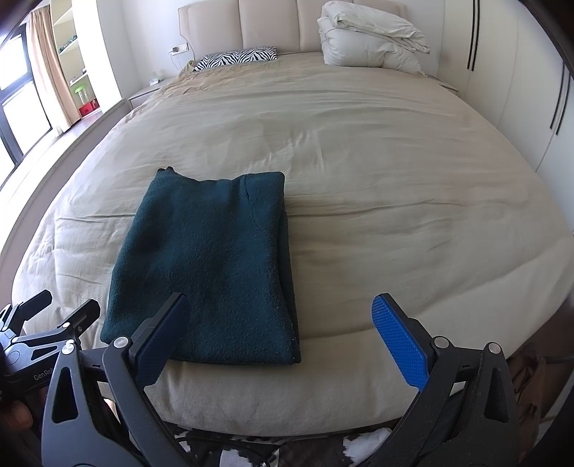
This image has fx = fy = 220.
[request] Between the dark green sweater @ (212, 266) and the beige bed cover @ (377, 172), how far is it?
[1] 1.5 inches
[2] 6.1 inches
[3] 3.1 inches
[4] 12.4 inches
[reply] 4
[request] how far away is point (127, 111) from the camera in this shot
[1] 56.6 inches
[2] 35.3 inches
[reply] 1
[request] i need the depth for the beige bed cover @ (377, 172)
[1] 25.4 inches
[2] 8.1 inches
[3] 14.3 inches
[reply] 3
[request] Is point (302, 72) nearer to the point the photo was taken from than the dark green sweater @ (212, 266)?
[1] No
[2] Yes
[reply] 1
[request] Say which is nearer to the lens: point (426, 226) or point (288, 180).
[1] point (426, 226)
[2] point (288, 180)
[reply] 1
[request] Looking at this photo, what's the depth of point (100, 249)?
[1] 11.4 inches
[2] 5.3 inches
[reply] 1
